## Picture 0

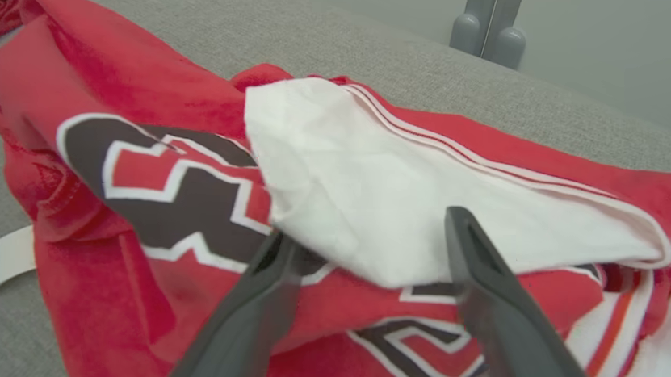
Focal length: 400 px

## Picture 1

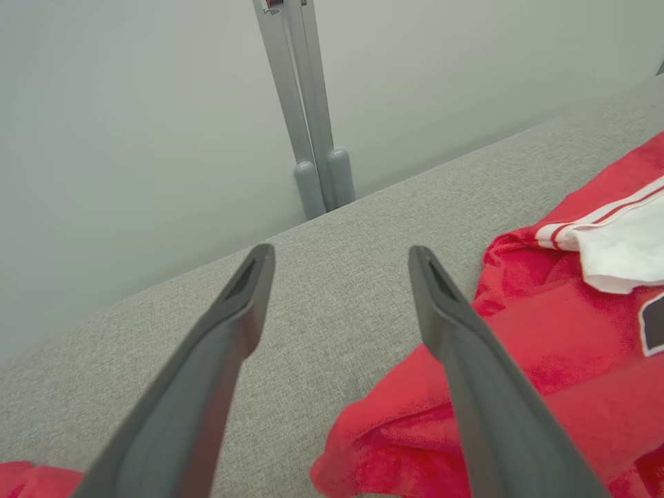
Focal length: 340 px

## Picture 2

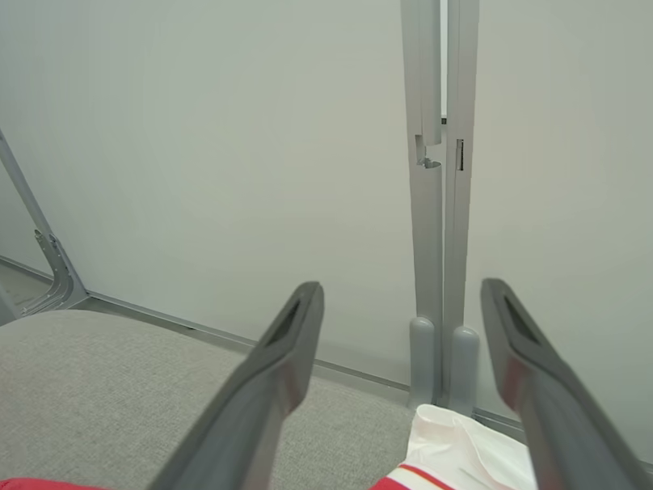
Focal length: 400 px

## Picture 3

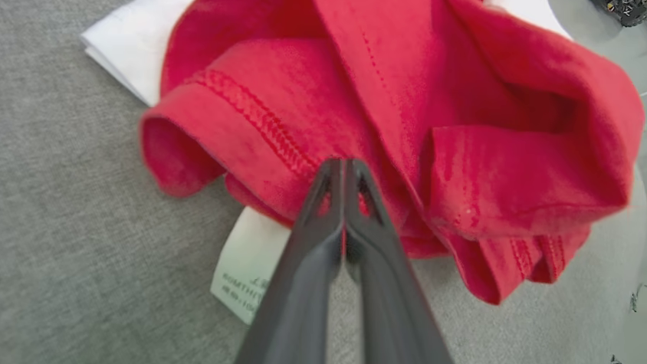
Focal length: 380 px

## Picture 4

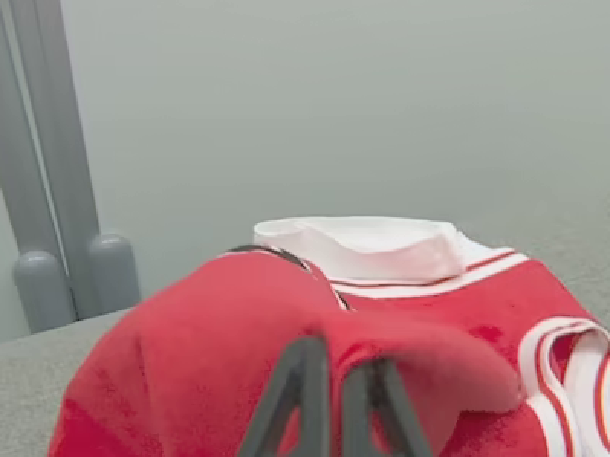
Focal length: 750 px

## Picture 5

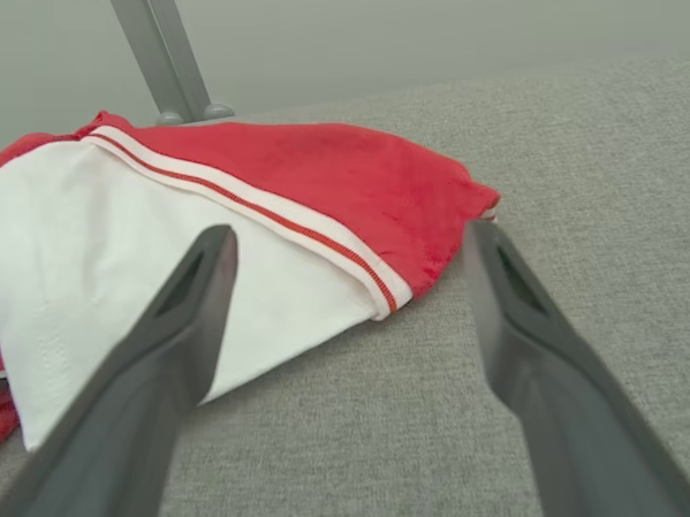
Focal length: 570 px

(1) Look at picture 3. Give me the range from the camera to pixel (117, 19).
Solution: 0.124 metres
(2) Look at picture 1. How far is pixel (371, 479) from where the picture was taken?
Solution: 0.159 metres
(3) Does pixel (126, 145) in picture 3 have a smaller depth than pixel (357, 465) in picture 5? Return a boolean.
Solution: true
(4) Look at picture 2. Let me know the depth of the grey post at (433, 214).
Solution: 0.480 metres
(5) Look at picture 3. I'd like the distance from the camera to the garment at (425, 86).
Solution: 0.125 metres
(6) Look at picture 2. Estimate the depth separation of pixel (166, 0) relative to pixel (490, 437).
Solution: 0.317 metres
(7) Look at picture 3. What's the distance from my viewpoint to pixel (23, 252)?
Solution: 0.096 metres
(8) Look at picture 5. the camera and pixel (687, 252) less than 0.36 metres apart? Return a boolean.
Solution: true
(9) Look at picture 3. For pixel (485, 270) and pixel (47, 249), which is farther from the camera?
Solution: pixel (485, 270)
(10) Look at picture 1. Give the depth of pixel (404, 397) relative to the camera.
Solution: 0.150 metres
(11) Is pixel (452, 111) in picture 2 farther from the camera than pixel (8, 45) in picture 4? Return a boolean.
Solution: false
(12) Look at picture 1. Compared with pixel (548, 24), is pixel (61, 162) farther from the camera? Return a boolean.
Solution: false
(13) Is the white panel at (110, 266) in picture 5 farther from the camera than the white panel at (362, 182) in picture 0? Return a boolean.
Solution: true
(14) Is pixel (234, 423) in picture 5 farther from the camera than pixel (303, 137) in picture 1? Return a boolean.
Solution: false
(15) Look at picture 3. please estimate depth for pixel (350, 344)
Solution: 0.138 metres
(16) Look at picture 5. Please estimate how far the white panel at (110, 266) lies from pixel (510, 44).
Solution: 0.570 metres
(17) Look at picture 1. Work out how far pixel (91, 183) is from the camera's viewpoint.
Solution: 0.459 metres
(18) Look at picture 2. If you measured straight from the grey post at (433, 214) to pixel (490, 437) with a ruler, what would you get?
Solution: 0.292 metres
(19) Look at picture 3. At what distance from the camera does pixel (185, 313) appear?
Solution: 0.113 metres
